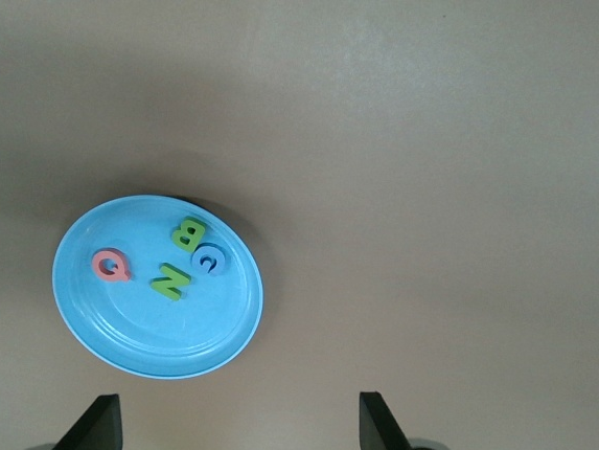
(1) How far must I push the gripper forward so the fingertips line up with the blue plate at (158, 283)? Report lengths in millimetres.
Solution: 229 millimetres in the pointing direction.
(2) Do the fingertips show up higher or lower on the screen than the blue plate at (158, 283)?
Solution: The fingertips are lower in the camera image.
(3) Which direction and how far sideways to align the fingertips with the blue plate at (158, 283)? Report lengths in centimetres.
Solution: About 9.2 centimetres left.
